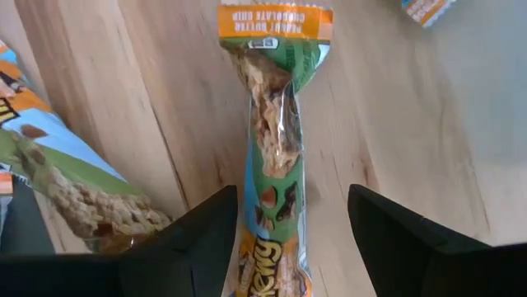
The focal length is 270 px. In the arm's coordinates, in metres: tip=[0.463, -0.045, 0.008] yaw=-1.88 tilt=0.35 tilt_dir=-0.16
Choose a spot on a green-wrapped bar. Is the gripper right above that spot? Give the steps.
Green-wrapped bar: pixel (276, 157)
Where the gripper would land: (294, 194)
Offset right in the picture ≈ -0.007 m
Offset up in the picture ≈ 0.017 m
Picture right, in the arm's axes = (cos(yaw), sin(yaw)) = (cos(-1.88), sin(-1.88)) = (-0.304, -0.953)
Picture up, in the arm's axes = (-sin(yaw), cos(yaw)) = (0.953, -0.304)
Move = offset right × picture right + offset up × picture up = -0.007 × (-0.304, -0.953) + 0.017 × (0.953, -0.304) = (0.018, 0.002) m
Goal = tip + move = (0.463, -0.045) + (0.018, 0.002) = (0.481, -0.043) m
Distance to move = √(0.018² + 0.002²) = 0.018 m
Lined up (within 0.02 m)? 0.018 < 0.02, so yes
